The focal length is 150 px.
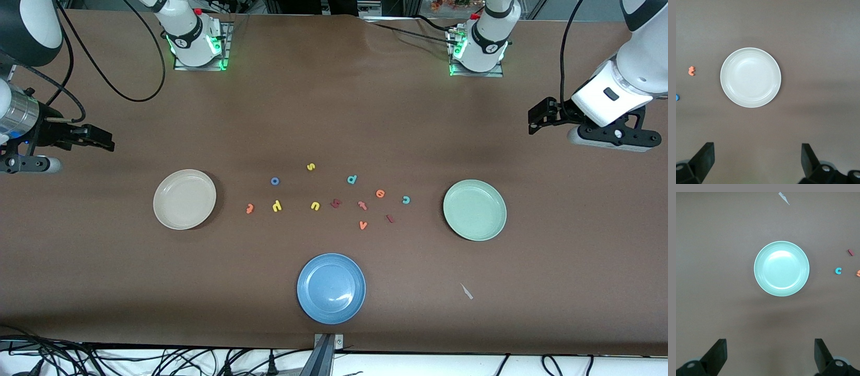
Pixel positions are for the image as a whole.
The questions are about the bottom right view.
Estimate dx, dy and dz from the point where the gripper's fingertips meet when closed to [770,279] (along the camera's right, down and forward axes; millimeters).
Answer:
(5, -82, 392)

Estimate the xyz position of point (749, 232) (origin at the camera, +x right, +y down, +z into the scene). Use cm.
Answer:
(-6.6, -18.8, 54.5)

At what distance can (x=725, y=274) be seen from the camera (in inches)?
22.68

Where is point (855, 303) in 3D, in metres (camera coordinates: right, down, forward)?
(0.339, 0.077, 0.548)

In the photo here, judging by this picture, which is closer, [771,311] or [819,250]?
[819,250]

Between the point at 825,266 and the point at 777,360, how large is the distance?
427 mm

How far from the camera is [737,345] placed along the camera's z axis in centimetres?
61.6

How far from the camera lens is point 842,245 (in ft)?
1.71

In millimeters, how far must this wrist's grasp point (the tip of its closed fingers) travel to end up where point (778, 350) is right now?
489

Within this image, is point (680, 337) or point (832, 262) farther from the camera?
point (680, 337)

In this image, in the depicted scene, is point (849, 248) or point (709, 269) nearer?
point (849, 248)

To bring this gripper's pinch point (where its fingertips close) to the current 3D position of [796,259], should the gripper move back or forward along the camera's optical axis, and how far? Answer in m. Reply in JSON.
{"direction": "forward", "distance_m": 0.373}

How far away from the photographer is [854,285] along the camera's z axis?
1.766 feet

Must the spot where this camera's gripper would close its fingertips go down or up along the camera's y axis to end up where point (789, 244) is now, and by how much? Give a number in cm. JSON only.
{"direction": "up", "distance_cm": 20.1}

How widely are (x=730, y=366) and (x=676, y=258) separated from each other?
482mm

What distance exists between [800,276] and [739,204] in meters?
0.34

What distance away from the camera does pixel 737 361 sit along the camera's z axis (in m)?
0.63

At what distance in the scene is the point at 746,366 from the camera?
627 millimetres

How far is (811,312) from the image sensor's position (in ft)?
1.87

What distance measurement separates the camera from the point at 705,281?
0.59 meters

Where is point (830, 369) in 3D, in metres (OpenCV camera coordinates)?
(0.042, 0.057, 0.095)

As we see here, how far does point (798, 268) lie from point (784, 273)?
0.171 feet

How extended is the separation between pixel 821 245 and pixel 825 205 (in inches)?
5.41

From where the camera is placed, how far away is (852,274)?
0.53 metres

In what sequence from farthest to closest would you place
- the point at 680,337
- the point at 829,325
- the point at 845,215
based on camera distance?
the point at 680,337 > the point at 829,325 > the point at 845,215

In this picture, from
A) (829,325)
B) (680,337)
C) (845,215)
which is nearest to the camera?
(845,215)

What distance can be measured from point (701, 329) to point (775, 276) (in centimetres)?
37.0
